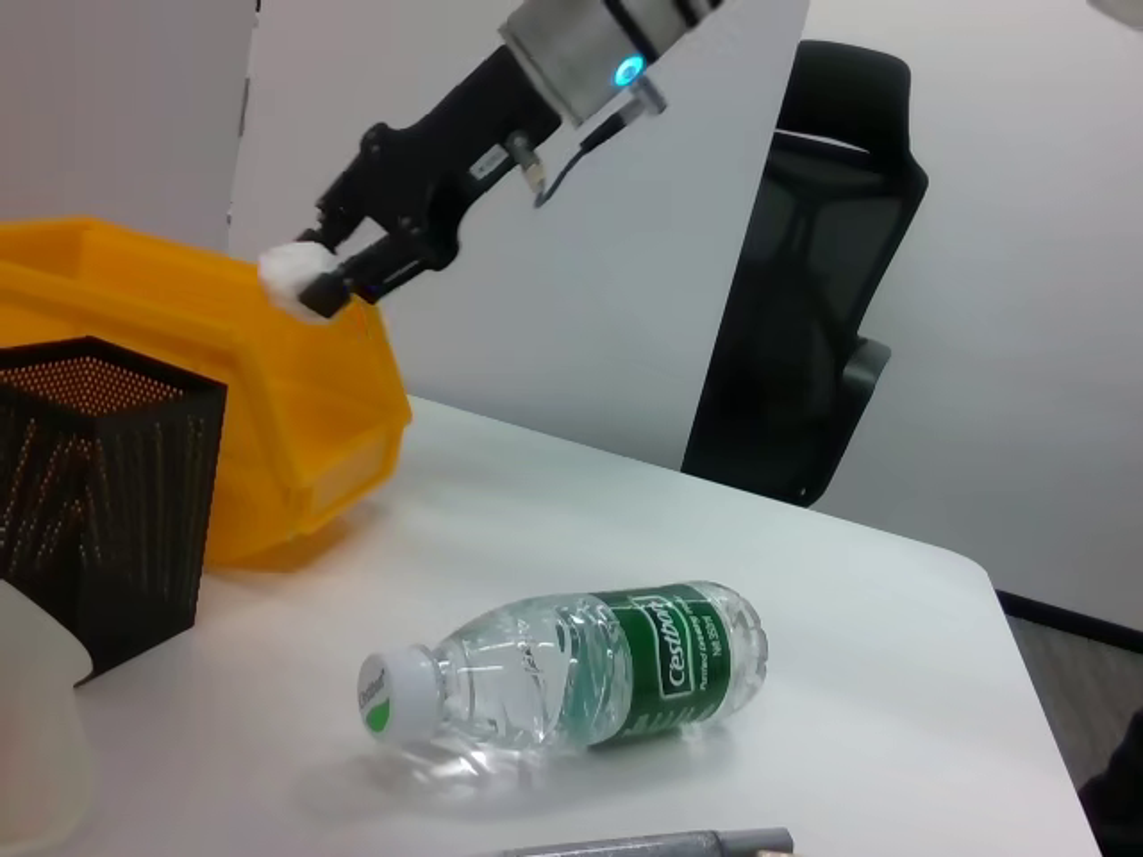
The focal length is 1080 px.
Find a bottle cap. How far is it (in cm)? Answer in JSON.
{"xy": [399, 682], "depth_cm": 38.0}
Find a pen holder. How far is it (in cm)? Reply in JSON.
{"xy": [109, 429], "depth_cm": 37.9}
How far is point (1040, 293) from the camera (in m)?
2.39
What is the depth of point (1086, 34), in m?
2.23
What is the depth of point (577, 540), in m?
0.66
